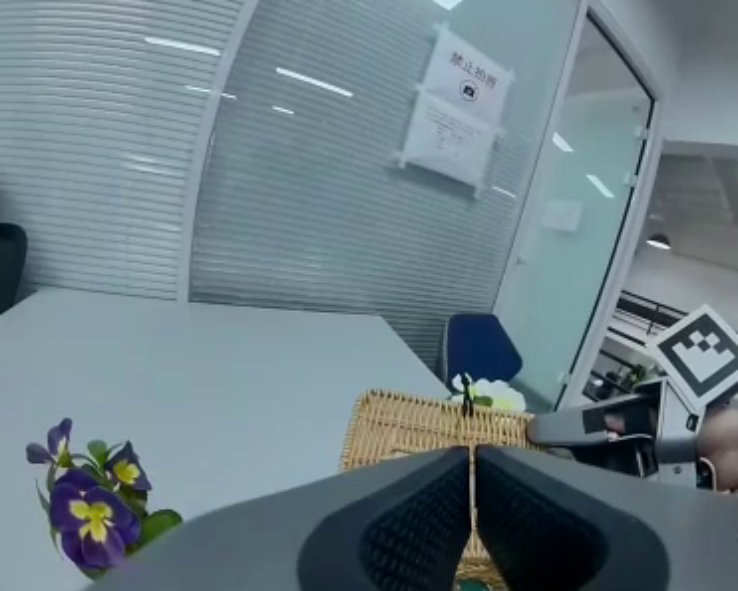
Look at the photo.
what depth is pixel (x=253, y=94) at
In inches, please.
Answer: 28.5
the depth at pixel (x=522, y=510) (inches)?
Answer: 2.6
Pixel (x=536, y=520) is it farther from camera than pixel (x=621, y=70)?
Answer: No.
